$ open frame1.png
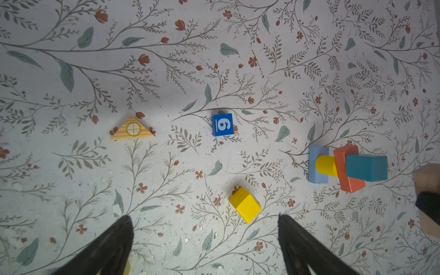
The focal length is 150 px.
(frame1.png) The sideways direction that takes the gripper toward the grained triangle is left.
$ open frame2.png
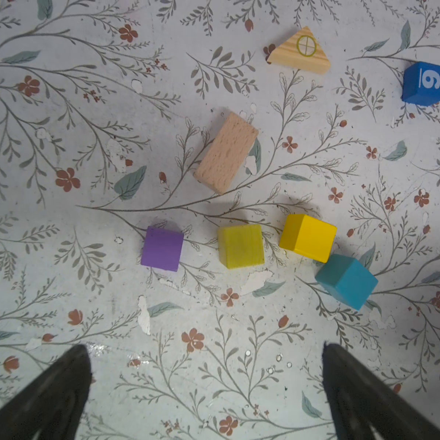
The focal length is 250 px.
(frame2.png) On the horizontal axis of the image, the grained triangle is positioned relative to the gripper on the right.
